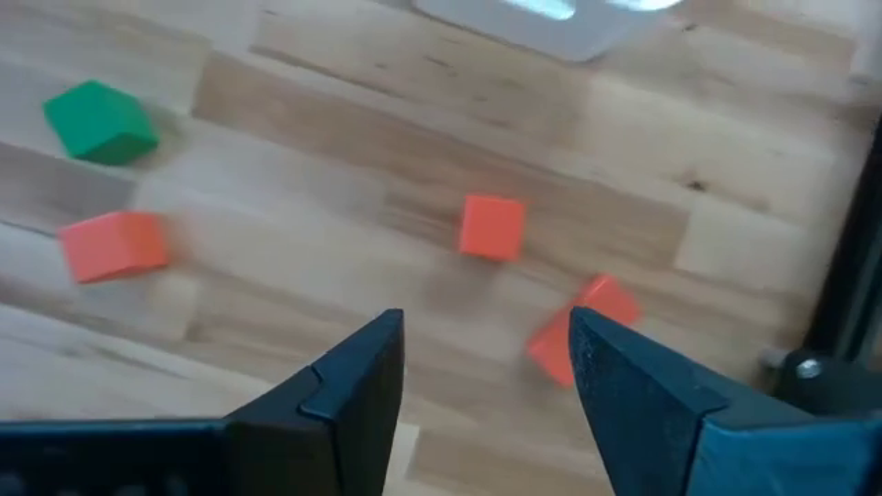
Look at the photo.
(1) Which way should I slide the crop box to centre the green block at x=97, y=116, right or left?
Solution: left
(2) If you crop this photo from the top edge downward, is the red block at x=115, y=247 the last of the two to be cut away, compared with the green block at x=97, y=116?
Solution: yes
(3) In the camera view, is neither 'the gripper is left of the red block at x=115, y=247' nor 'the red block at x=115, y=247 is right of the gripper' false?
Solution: no
